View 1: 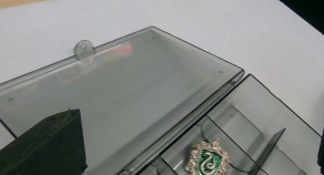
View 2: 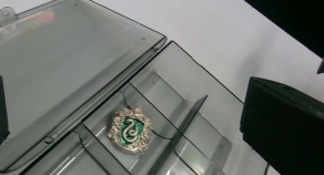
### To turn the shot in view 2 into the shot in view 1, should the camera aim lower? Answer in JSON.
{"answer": "no"}

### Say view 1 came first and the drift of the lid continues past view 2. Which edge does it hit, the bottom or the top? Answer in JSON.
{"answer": "the top"}

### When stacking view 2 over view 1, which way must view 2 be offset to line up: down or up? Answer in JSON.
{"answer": "down"}

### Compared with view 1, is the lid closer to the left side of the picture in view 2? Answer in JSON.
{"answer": "yes"}

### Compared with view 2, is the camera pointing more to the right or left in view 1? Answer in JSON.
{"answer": "left"}

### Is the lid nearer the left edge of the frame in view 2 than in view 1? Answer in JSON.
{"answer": "yes"}

